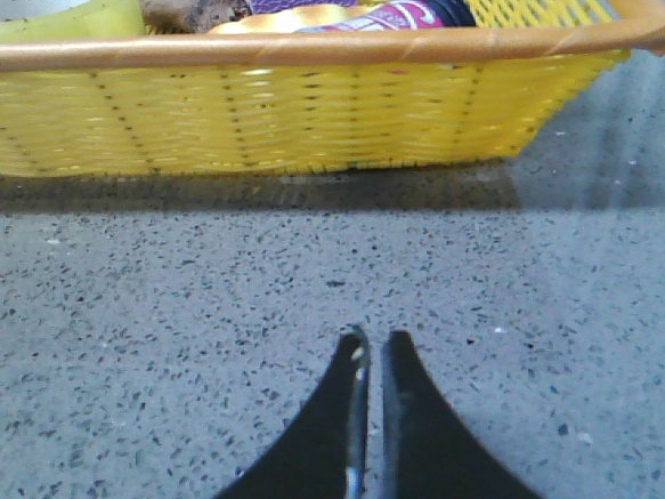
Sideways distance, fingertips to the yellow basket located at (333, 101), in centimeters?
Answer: Left: 1 cm.
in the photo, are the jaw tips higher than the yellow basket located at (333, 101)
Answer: No.
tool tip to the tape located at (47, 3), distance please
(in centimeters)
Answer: Approximately 30 cm.
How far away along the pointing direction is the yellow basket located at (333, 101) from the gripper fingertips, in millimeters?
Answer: Approximately 88 mm.
